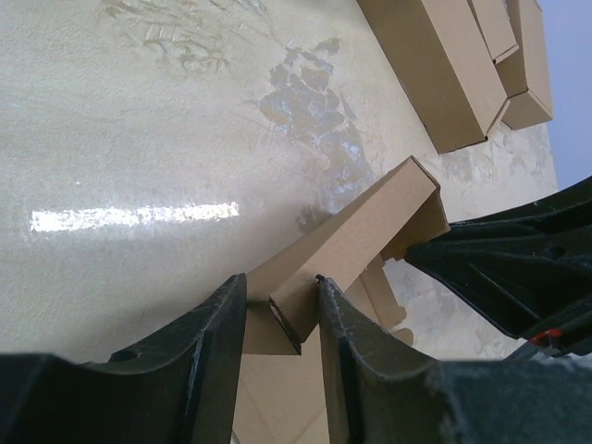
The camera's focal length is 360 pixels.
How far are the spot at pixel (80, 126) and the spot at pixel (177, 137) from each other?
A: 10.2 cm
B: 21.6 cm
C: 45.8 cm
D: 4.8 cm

D

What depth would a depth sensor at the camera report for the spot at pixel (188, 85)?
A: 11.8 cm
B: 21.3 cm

B

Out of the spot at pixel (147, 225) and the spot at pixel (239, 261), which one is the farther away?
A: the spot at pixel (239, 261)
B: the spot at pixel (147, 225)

A

